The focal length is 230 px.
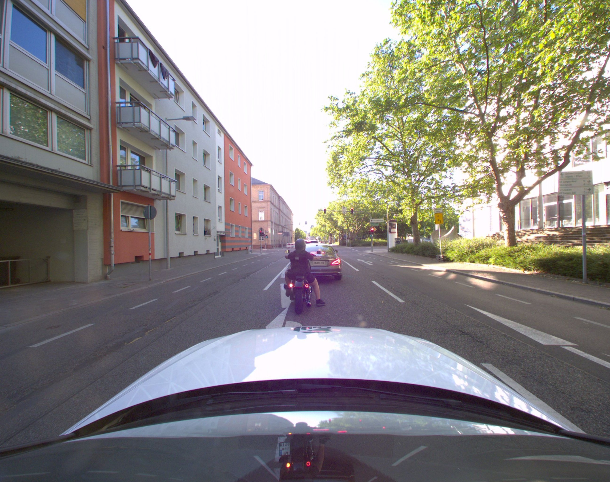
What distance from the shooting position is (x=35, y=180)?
7164 mm

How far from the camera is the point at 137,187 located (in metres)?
9.95

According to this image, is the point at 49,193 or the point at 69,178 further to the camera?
the point at 49,193

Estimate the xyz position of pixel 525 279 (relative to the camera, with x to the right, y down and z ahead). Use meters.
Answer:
(7.67, 1.39, 8.10)

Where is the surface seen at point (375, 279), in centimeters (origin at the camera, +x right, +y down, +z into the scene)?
(263, 154, 898)

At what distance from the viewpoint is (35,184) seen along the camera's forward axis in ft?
23.7

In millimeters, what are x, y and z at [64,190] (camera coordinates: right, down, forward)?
(-8647, -1708, 8057)

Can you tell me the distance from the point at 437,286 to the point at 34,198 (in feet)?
45.1

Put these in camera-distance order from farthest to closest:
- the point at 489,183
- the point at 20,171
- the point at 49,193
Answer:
the point at 489,183
the point at 49,193
the point at 20,171

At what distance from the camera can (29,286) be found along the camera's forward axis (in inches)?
318

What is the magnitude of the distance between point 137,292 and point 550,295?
12616 millimetres

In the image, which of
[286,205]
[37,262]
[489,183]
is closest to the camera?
[37,262]

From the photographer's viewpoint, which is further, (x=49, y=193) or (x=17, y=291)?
(x=49, y=193)

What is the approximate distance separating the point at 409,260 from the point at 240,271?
465 inches

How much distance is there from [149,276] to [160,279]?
137 cm

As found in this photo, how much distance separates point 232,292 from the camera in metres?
7.12

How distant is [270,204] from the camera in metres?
49.8

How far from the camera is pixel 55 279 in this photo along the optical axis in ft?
29.7

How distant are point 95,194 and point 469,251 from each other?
1827cm

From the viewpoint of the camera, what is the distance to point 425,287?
7.38 metres

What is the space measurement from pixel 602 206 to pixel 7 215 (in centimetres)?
3608

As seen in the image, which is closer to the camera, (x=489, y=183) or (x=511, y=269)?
(x=511, y=269)

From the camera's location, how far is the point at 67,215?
9055 millimetres
